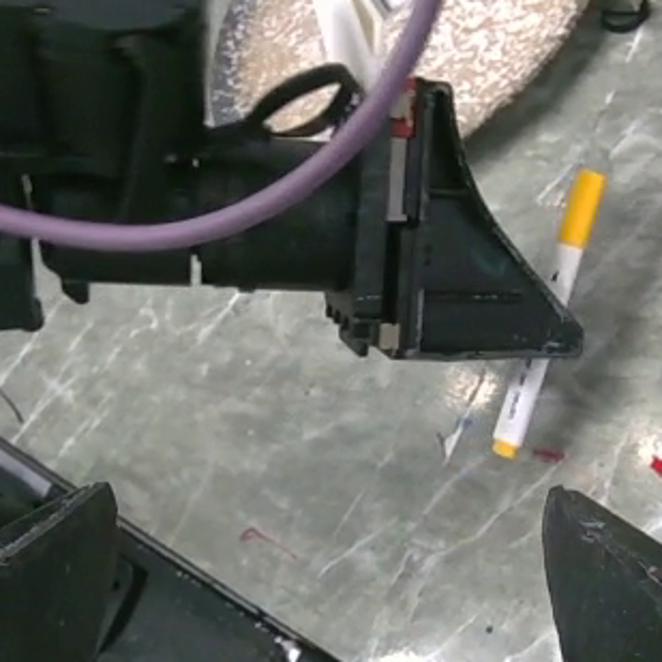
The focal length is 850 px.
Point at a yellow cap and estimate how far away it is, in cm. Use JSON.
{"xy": [588, 187], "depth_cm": 34.4}
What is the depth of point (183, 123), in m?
0.26
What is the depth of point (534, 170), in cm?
43.3
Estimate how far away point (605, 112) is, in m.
0.42
